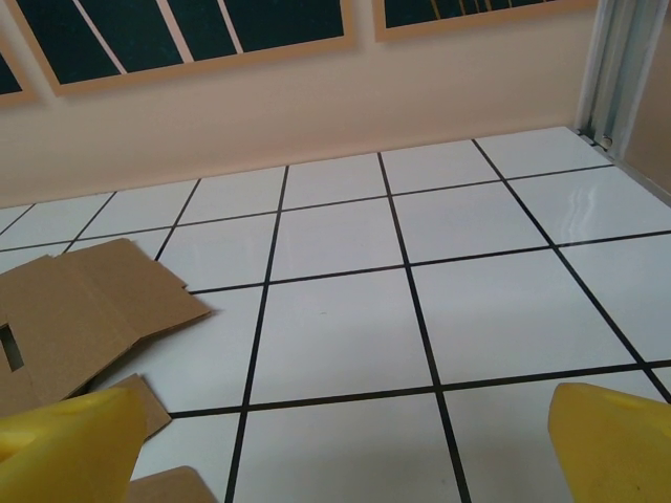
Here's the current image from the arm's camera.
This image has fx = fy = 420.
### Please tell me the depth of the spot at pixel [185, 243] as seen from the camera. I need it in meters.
Its depth is about 0.356 m.

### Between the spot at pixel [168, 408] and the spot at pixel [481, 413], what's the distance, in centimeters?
Roughly 16.2 cm in a straight line.

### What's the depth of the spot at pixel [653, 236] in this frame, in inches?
About 10.7 in from the camera.

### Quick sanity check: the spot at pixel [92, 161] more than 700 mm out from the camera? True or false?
False

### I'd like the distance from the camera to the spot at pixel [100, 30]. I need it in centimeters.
Depth: 41.1 cm.

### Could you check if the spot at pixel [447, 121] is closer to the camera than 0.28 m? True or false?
False

